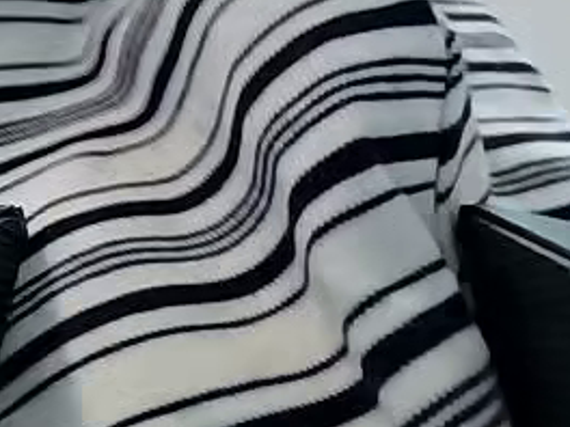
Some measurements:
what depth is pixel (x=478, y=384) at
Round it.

Looks like 3 inches.

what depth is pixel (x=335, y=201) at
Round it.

Looks like 4 inches.

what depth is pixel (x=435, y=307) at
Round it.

Looks like 3 inches.

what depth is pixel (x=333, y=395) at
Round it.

Looks like 3 inches.

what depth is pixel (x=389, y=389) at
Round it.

Looks like 3 inches.

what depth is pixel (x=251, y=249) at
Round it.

Looks like 4 inches.

